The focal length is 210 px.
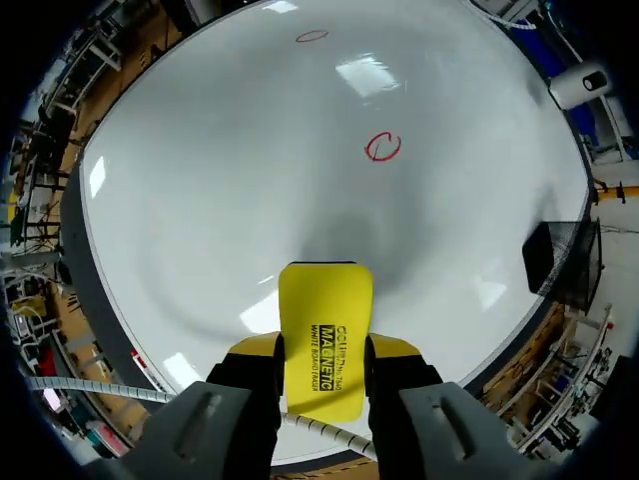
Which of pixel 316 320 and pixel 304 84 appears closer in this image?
pixel 316 320

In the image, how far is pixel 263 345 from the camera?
0.307ft

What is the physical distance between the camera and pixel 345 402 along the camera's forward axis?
0.103m

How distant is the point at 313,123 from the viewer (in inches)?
5.93

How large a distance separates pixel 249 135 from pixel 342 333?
162 mm

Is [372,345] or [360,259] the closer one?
[372,345]

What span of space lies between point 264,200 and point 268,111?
80 mm

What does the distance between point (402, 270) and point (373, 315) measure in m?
0.043

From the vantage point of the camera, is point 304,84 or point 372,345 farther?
point 304,84

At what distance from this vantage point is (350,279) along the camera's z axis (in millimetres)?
106

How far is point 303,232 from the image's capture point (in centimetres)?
15.5

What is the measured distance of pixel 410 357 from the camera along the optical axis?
0.080 meters

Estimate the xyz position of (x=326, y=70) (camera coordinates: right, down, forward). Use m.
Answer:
(0.002, -0.162, 0.147)

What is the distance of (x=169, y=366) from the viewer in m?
0.161

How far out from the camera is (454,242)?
0.518ft

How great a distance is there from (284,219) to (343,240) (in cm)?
4.7

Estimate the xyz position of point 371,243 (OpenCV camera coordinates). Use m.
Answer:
(0.036, -0.001, 0.157)

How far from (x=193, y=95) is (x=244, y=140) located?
0.325ft

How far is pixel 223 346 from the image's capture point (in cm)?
16.0

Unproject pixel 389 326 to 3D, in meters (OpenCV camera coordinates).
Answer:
(0.054, 0.068, 0.161)

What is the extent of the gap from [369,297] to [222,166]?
150 mm
